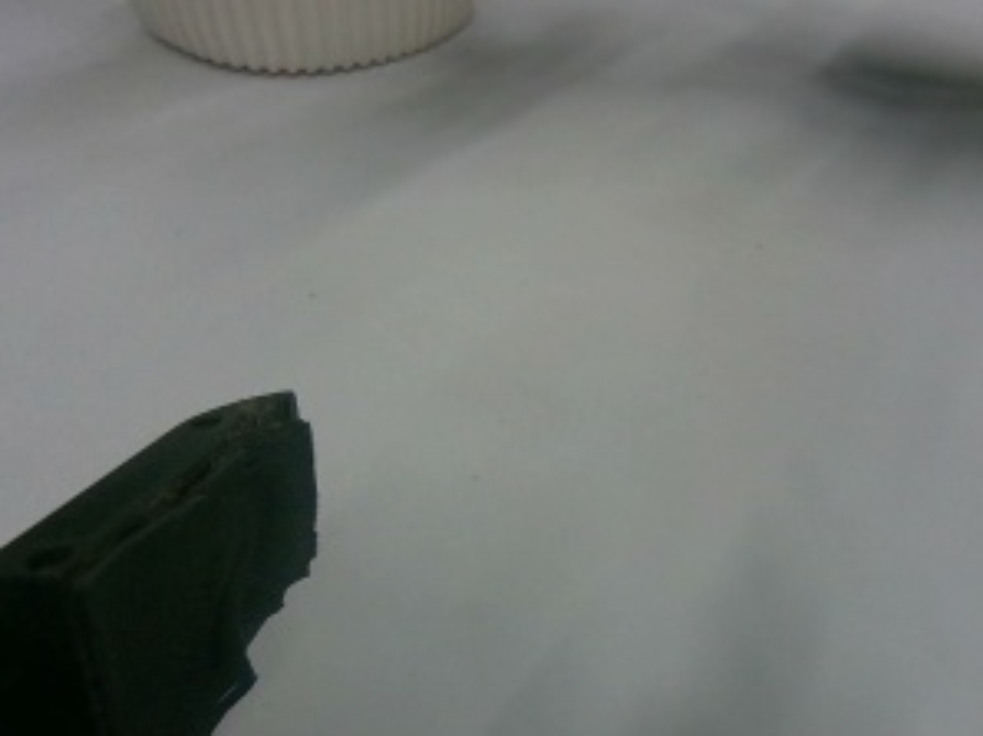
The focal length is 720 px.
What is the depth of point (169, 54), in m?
0.287
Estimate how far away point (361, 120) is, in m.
0.272
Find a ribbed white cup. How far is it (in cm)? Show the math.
Location: (308, 31)
Endpoints: (156, 37), (450, 37)
Size in the image = 450 - 156 = 294 px
True size ≈ 11.7 cm
Depth = focal length · true size / size in the image = 720 · 11.7 / 294 = 28.7 cm
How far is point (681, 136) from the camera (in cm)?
29.3
